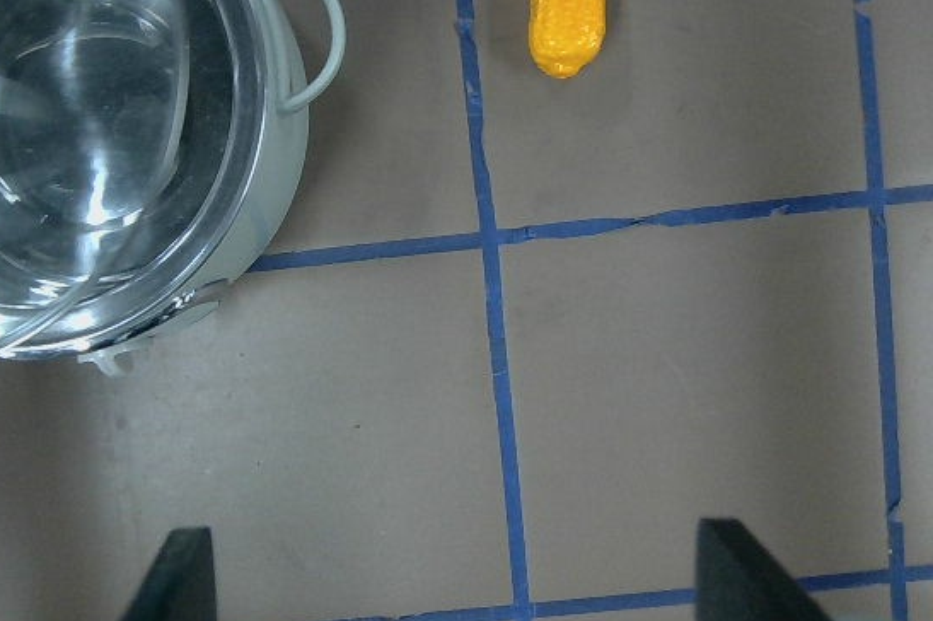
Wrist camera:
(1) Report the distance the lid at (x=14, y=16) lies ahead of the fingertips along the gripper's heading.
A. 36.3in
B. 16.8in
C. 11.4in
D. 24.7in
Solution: C
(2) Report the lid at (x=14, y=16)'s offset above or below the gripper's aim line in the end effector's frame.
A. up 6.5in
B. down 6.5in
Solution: A
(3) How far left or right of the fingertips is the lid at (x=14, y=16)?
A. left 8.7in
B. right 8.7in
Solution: A
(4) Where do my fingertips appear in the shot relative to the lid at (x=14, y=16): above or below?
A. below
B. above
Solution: A
